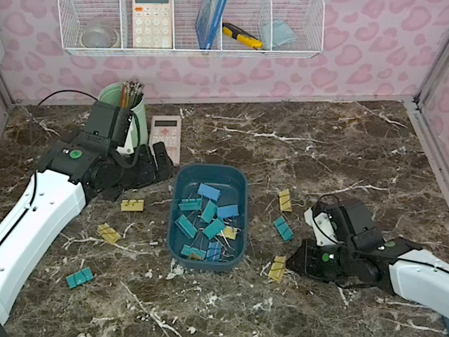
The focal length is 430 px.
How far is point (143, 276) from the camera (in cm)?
90.9
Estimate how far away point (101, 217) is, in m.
1.002
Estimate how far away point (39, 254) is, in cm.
50.0
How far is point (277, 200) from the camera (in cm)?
102.0
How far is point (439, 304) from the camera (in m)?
0.552
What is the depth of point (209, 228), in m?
0.947
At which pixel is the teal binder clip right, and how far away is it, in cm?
(287, 232), 95.9 cm
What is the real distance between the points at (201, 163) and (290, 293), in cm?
37.5
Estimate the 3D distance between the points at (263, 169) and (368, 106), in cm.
38.4
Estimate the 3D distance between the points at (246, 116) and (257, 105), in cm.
5.1
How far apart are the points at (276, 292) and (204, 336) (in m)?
0.172
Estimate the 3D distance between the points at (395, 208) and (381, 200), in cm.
3.5
